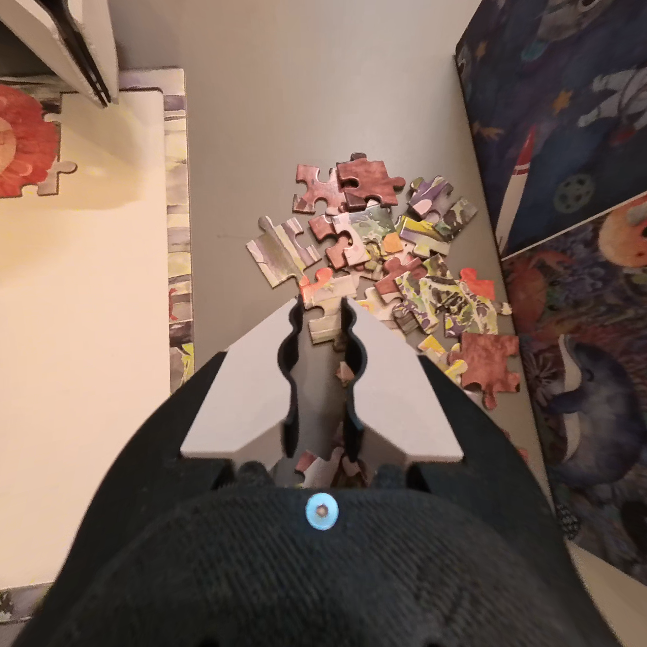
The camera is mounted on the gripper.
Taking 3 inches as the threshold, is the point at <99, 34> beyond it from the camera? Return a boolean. True
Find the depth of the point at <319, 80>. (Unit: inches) Estimated at 7.0 inches.
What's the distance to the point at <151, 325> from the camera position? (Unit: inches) I'd estimate 5.9 inches.
